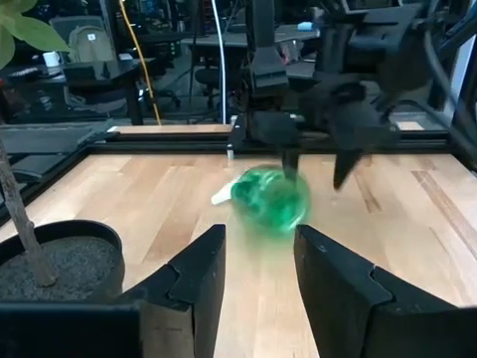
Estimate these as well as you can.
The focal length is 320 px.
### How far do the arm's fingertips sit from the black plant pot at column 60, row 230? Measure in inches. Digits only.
9.9

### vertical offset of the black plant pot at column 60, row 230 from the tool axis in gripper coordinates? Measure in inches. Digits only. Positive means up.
-3.4

